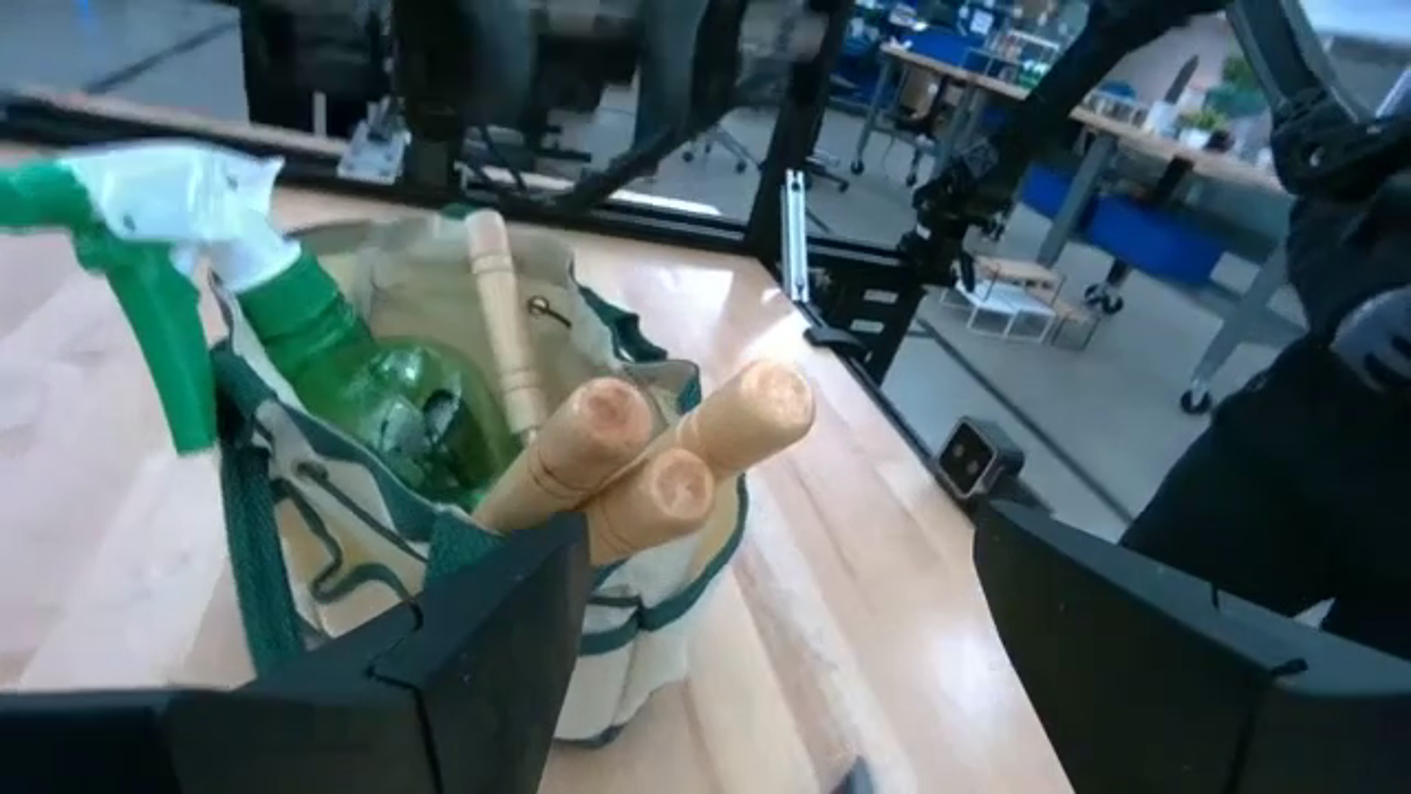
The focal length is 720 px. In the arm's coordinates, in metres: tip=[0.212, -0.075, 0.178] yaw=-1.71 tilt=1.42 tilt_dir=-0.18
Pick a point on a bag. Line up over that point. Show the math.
Bag: at (629, 618)
Where the gripper would land: below the picture
Offset right in the picture ≈ -0.012 m
Offset up in the picture ≈ 0.062 m
Picture right, in the arm's axes = (cos(yaw), sin(yaw)) = (cos(-1.71), sin(-1.71)) = (-0.139, -0.990)
Picture up, in the arm's axes = (-sin(yaw), cos(yaw)) = (0.990, -0.139)
Move = offset right × picture right + offset up × picture up = -0.012 × (-0.139, -0.990) + 0.062 × (0.990, -0.139) = (0.063, 0.003) m
New position = tip + move = (0.212, -0.075) + (0.063, 0.003) = (0.275, -0.072) m
Distance to move = √(0.063² + 0.003²) = 0.063 m
Lined up before moving (within 0.02 m)? 0.063 ≥ 0.02, so no
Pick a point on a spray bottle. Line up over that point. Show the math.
Spray bottle: at (331, 353)
Where the gripper would land: below the picture
Offset right in the picture ≈ -0.118 m
Offset up in the picture ≈ 0.113 m
Picture right, in the arm's axes = (cos(yaw), sin(yaw)) = (cos(-1.71), sin(-1.71)) = (-0.139, -0.990)
Picture up, in the arm's axes = (-sin(yaw), cos(yaw)) = (0.990, -0.139)
Move = offset right × picture right + offset up × picture up = -0.118 × (-0.139, -0.990) + 0.113 × (0.990, -0.139) = (0.128, 0.101) m
New position = tip + move = (0.212, -0.075) + (0.128, 0.101) = (0.340, 0.026) m
Distance to move = √(0.128² + 0.101²) = 0.163 m
Lined up before moving (within 0.02 m)? 0.163 ≥ 0.02, so no
